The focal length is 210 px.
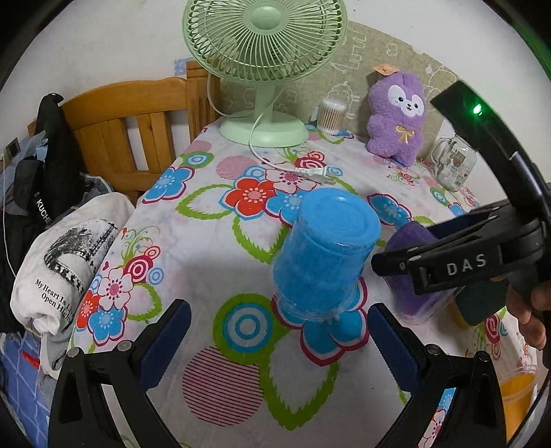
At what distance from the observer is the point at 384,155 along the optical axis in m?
0.379

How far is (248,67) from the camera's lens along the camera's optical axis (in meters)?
0.207

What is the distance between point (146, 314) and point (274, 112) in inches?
17.65

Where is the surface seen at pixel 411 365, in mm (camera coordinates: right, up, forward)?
(52, -49, 60)

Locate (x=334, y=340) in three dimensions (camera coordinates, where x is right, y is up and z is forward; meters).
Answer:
(0.045, -0.079, 0.150)

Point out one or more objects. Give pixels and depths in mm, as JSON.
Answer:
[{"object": "flowered tablecloth", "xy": [214, 241], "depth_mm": 197}, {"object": "purple plush toy", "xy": [396, 117], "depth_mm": 323}, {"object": "green fan", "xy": [263, 69], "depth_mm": 214}, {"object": "blue cup", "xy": [325, 255], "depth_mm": 116}, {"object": "purple cup", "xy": [410, 238], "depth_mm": 164}, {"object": "wooden chair", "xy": [115, 146], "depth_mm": 466}]

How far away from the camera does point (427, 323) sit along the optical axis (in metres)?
0.163

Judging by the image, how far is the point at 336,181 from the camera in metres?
0.292

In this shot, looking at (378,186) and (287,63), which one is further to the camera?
(378,186)

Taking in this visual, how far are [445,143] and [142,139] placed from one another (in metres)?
0.774

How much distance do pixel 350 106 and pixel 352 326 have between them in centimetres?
46.9

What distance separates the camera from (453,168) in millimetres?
328

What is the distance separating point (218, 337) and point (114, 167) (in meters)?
0.707

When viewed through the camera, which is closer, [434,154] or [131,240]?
[131,240]

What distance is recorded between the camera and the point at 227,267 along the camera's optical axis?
0.181 meters

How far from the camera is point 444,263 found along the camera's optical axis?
84 millimetres

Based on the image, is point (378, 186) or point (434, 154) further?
point (434, 154)

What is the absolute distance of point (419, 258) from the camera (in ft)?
0.310
